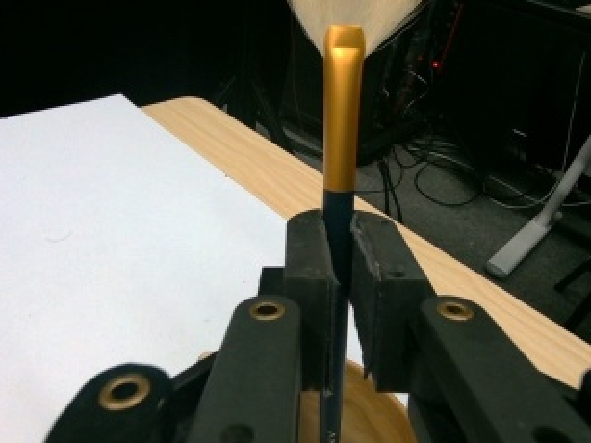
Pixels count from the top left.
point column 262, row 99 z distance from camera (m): 1.46
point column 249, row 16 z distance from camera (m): 1.27
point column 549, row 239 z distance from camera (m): 1.43
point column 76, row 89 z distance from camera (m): 0.99
